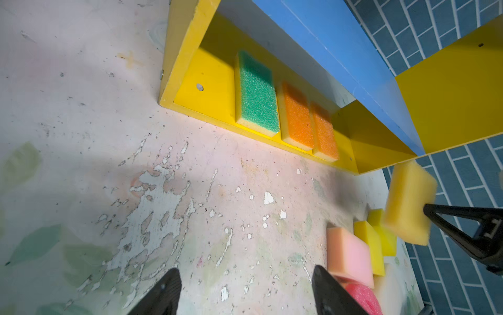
**How far is the fingertip position from the yellow sponge at pixel x=413, y=187 in inches? Return JSON.**
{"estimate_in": 12.3}

**How much should the hand move up or down, in its own frame, to line up with the green sponge at pixel x=255, y=92 in inches? Return JSON. Positive means down.**
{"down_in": -2.7}

**Is the outer orange sponge at pixel x=325, y=150 right of the gripper or left of it? Return JSON.**
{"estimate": "right"}

**Lateral offset direction of the green sponge at pixel x=255, y=92 relative to the TCP: left or right? Return JSON.**
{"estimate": "right"}

**gripper to the pink sponge at pixel x=359, y=291 move?? left right up down fwd back
I need it in inches. Return JSON. Count right and down and forward as positive.**
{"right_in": 7.1, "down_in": 7.5, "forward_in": 4.1}

**Determine if the end effector, advanced 4.7 in along its pointing direction, would still be short of the outer orange sponge at pixel x=325, y=150. Return JSON.**
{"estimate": true}

**Quick check: fingertips to the green sponge at pixel x=255, y=92, along the approach axis, how far in inches? Return JSON.**
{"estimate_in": 8.6}

